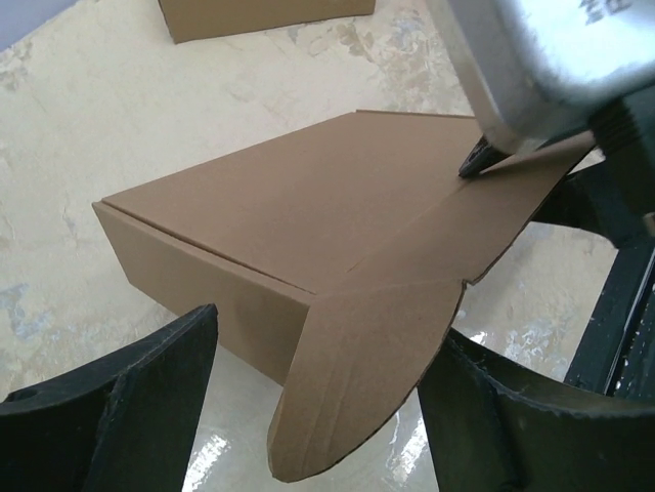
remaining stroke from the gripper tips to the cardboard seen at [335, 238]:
3.5 centimeters.
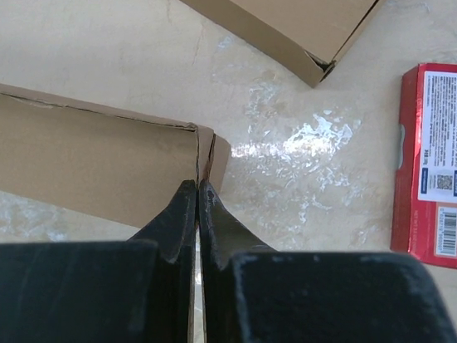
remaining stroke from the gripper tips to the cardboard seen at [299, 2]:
21.7 centimeters.
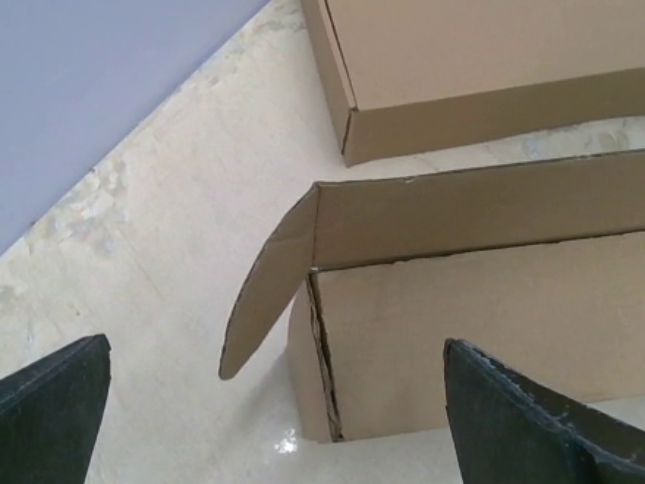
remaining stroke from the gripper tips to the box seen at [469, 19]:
31.4 centimeters.
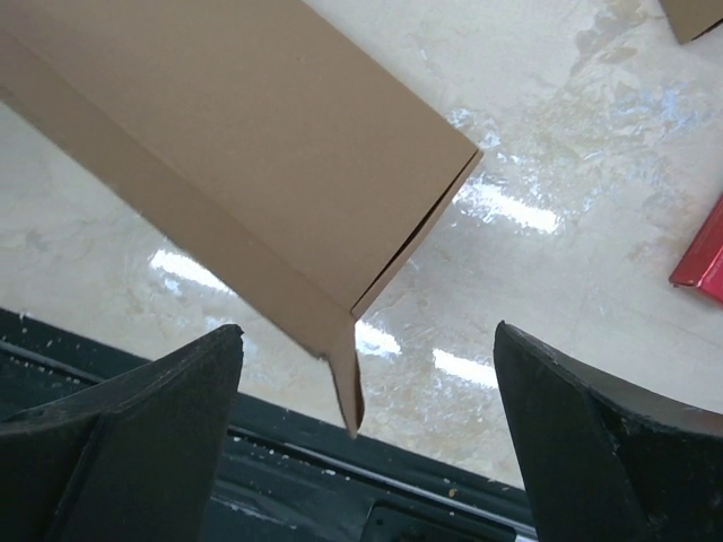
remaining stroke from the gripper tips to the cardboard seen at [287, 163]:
17.0 centimeters.
